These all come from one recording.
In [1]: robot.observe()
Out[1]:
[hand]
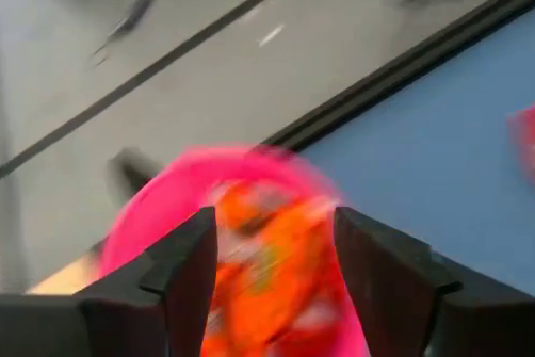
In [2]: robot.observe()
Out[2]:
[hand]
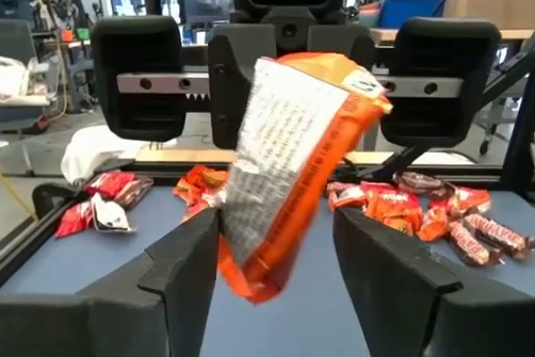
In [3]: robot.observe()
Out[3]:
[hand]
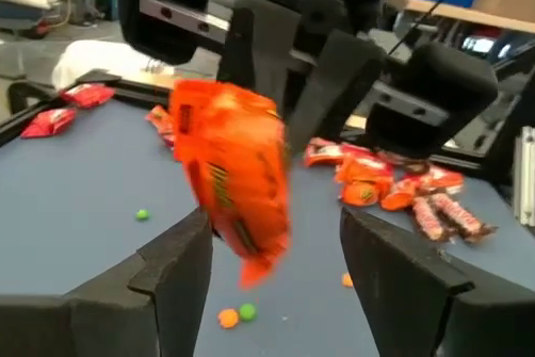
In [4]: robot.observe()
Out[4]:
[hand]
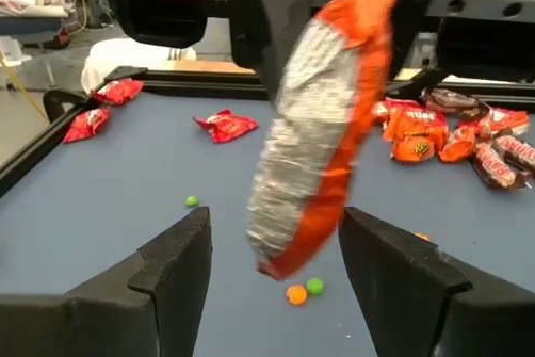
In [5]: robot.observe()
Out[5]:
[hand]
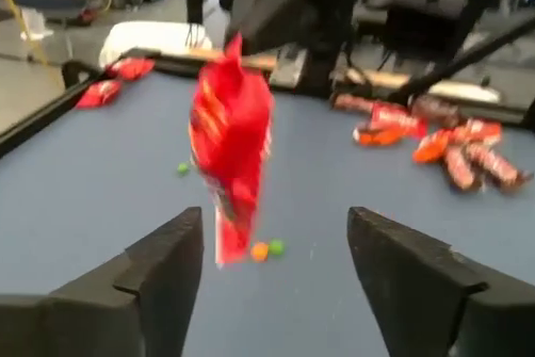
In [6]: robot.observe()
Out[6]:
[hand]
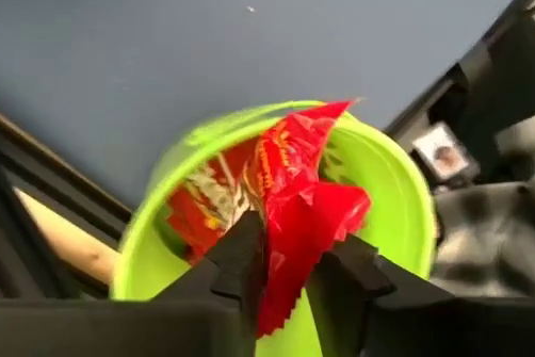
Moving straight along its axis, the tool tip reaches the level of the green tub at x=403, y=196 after two inches.
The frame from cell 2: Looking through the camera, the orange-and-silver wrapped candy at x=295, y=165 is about four inches away.
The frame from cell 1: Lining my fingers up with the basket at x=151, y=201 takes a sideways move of three inches left.
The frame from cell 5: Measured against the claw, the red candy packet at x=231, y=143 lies left.
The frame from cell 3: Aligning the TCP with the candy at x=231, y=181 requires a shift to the left.
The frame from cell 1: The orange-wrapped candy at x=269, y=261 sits three inches from the gripper's fingertips.
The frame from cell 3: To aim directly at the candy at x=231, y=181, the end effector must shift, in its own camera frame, up.
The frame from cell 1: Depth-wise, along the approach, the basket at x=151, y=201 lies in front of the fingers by four inches.
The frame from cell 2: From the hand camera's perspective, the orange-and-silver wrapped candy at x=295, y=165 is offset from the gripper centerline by one inch up.
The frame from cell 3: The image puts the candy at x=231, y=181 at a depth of four inches.
